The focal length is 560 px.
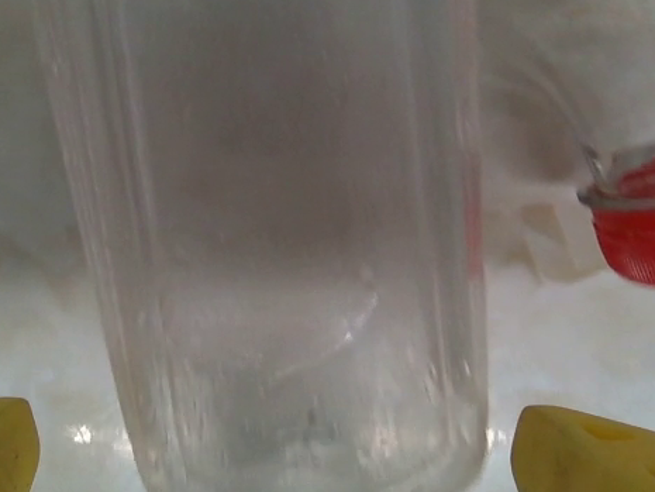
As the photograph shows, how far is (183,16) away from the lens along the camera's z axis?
0.373ft

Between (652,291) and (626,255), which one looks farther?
(652,291)

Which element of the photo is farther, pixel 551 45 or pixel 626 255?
pixel 551 45

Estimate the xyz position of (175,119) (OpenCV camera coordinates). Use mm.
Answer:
(-33, -28, 118)

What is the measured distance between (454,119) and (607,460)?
0.080m

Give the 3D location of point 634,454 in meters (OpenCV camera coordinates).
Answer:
(0.040, 0.027, 0.078)

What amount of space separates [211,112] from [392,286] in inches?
2.33

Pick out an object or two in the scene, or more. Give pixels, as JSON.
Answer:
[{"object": "clear bottle", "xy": [266, 238]}]

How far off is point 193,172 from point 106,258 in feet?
0.091

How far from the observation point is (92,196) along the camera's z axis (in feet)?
0.385

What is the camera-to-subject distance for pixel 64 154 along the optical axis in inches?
4.50

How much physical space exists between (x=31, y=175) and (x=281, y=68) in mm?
59

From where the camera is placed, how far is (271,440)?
139mm

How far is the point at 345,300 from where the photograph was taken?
0.135 meters

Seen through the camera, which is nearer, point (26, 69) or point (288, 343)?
point (26, 69)

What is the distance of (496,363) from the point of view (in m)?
0.147

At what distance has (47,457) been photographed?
128 millimetres

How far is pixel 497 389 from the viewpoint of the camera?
149 mm
